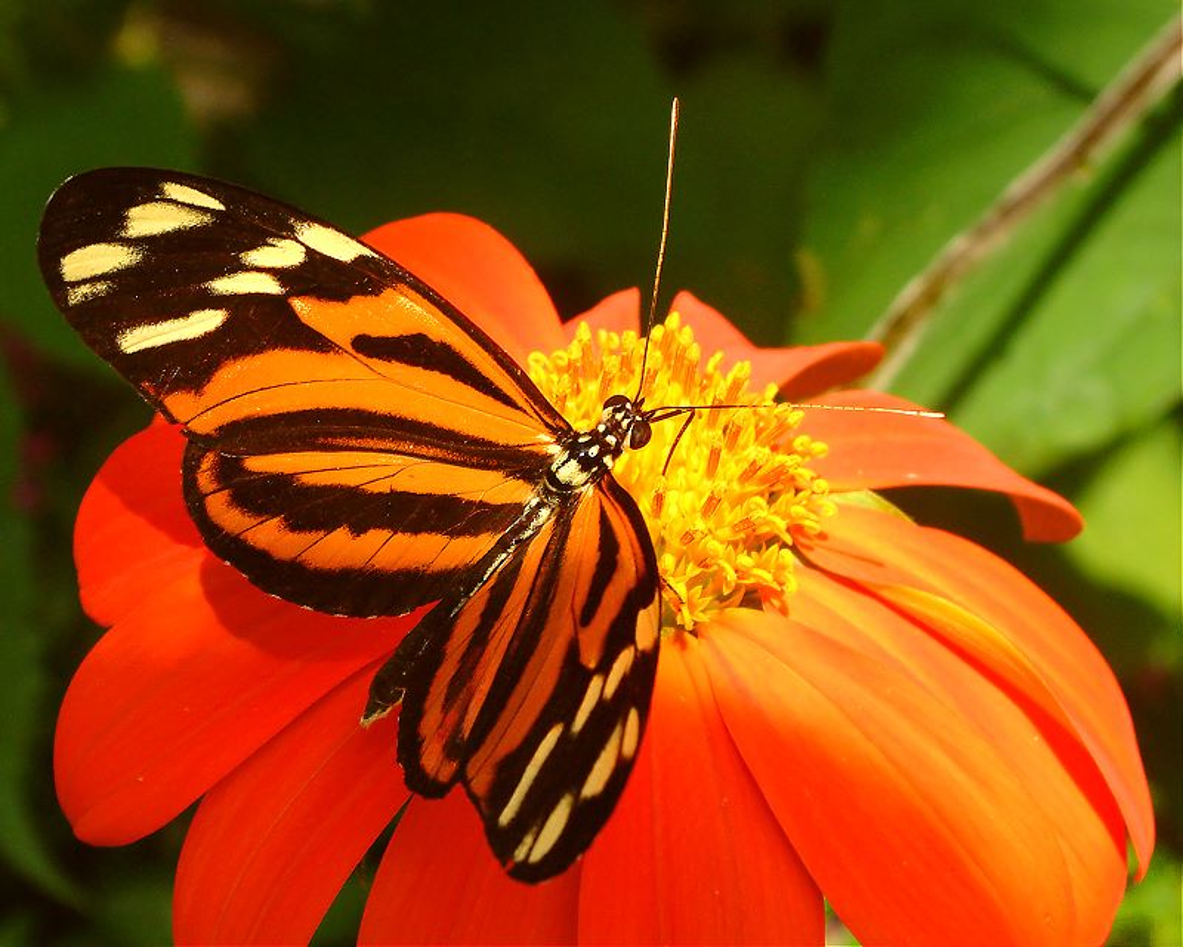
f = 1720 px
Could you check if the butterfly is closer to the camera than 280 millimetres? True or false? true
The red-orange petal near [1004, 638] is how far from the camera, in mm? It's about 115 millimetres away.
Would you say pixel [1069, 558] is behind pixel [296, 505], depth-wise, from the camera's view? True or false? true
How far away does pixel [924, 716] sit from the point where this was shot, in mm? Pixel [924, 716] sits about 111 millimetres away.
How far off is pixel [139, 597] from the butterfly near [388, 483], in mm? Just about 19 millimetres.
